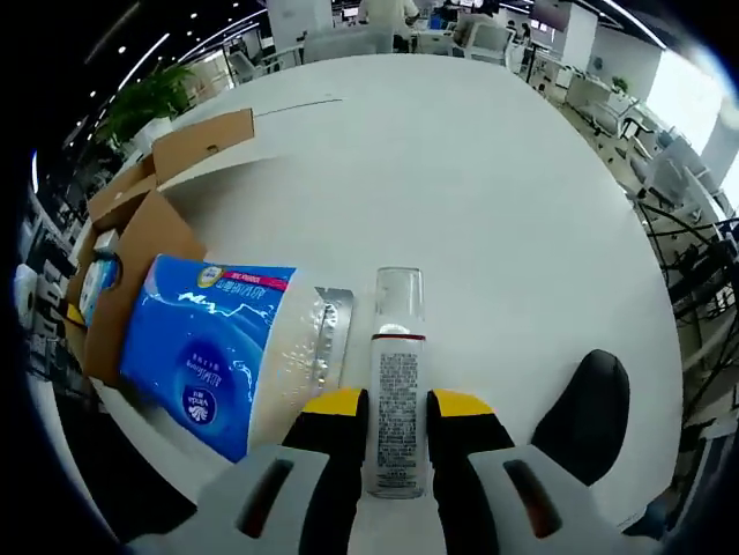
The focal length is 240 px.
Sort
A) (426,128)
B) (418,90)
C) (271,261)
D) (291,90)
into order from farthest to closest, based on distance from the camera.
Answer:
(291,90), (418,90), (426,128), (271,261)

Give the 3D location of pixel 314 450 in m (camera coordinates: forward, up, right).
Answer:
(0.062, -0.052, -0.022)

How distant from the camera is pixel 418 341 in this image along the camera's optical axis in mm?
104

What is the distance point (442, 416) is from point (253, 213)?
0.769ft

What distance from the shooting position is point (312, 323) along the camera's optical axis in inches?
5.05

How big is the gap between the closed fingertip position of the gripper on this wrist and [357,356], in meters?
0.03

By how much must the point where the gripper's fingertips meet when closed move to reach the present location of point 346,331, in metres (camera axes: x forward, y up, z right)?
(0.021, 0.026, -0.036)

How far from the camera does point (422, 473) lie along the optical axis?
0.08 meters

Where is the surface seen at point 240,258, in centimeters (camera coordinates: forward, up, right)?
(18.5, 2.2, -12.6)

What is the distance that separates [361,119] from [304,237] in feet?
0.72

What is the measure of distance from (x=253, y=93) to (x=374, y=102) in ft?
1.76

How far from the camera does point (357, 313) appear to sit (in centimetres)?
15.6

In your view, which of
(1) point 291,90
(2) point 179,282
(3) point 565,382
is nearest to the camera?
(2) point 179,282

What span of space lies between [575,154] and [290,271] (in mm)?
408

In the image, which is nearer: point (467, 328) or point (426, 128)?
point (467, 328)

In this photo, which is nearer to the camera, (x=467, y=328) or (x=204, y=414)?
(x=204, y=414)

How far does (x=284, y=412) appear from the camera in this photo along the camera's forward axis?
3.70 inches

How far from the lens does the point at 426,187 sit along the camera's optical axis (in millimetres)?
207

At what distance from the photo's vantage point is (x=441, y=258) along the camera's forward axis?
0.17 metres

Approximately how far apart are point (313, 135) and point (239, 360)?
302mm

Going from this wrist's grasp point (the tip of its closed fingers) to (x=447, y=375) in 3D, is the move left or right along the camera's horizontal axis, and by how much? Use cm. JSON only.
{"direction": "right", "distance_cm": 2.5}

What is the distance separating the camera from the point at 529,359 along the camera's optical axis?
0.437ft

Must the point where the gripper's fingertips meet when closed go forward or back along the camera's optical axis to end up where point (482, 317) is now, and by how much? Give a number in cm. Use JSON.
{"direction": "forward", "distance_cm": 2.1}

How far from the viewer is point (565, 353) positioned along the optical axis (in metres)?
0.13

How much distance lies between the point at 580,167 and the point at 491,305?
282 millimetres

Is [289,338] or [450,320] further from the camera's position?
[450,320]

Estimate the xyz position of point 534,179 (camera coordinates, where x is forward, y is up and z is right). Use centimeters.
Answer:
(21.3, 11.2, 16.0)
